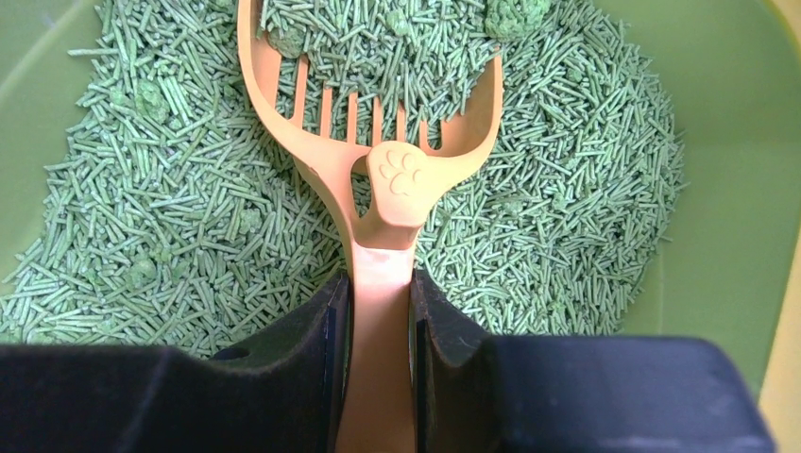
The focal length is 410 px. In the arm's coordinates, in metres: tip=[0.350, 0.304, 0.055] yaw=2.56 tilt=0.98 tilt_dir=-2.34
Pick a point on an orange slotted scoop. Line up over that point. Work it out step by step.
Orange slotted scoop: at (413, 174)
Spot straight below the gripper: (379, 279)
Offset right in the image ≈ 0.004 m
Offset up in the image ≈ 0.032 m
Image right, in the arm's axes = (cos(yaw), sin(yaw)) = (cos(2.56), sin(2.56)) = (-0.836, 0.549)
Image up, in the arm's axes = (-sin(yaw), cos(yaw)) = (-0.549, -0.836)
Move = offset right × image right + offset up × image up = 0.004 × (-0.836, 0.549) + 0.032 × (-0.549, -0.836) = (-0.021, -0.025) m
Target = tip + move = (0.350, 0.304) + (-0.021, -0.025) = (0.329, 0.279) m
Distance to move = √((-0.021)² + (-0.025)²) = 0.033 m
Already lined up (within 0.02 m)? 0.033 ≥ 0.02, so no
